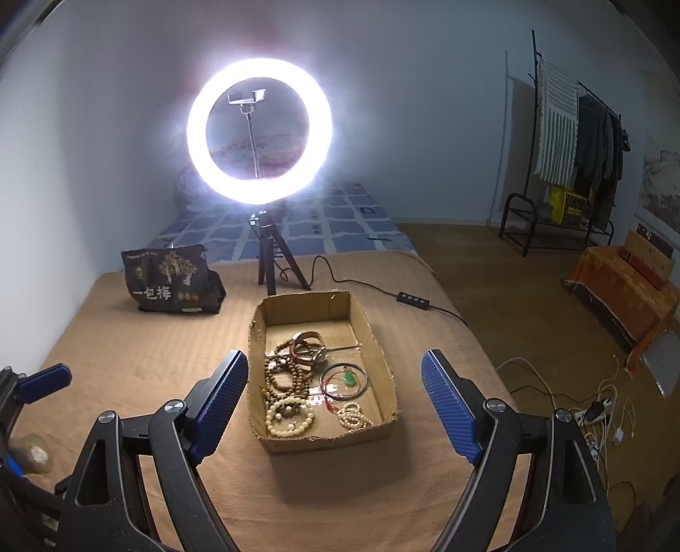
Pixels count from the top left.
Length of the straight line joining the tray at 259,335 and the floor at 510,304?
(A) 176.8cm
(B) 115.6cm
(C) 75.6cm
B
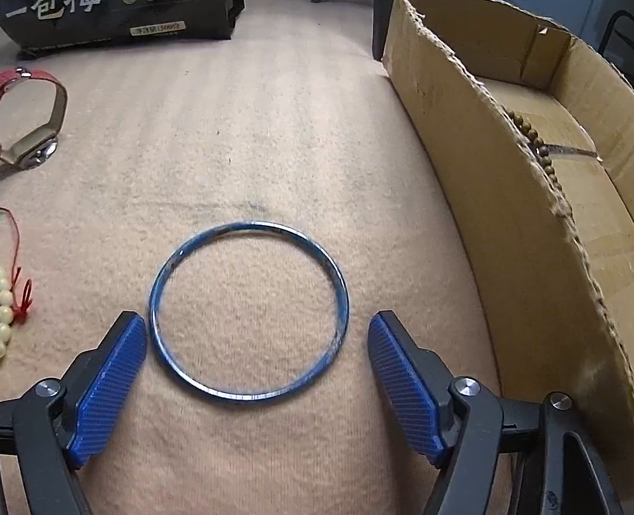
Length of the straight line joining the surface at 461,22 and the tan blanket at 265,138?
(A) 9.7cm
(B) 16.1cm
B
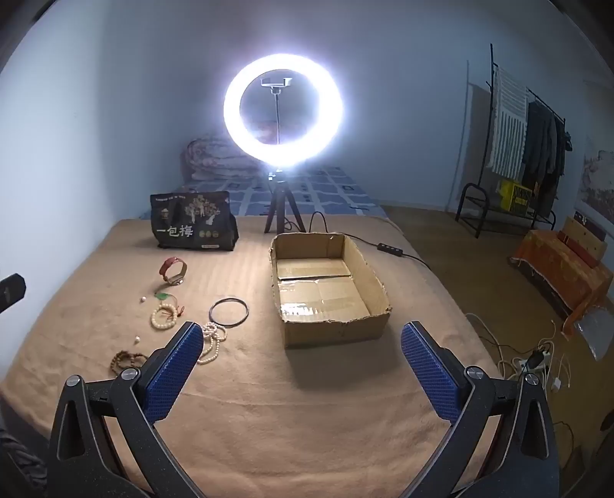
Length of the straight line joining the cardboard box at 378,285 and the surface at 207,81?
(A) 173.9cm
(B) 19.9cm
(C) 41.0cm
(D) 84.4cm
A
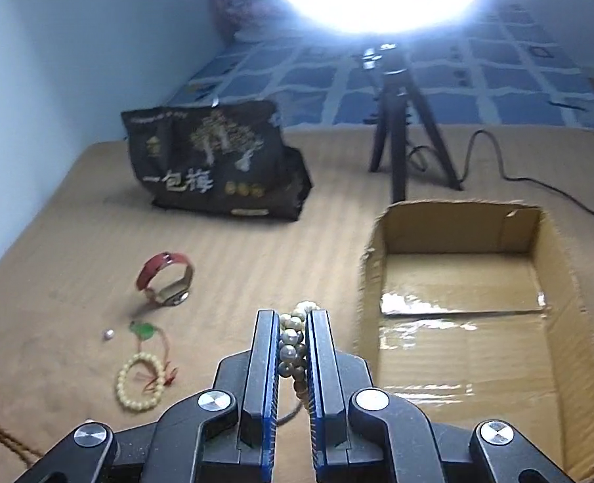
Length of the straight line joining the tripod at 398,134 and the surface at 233,35?
(A) 47.6cm
(B) 96.6cm
B
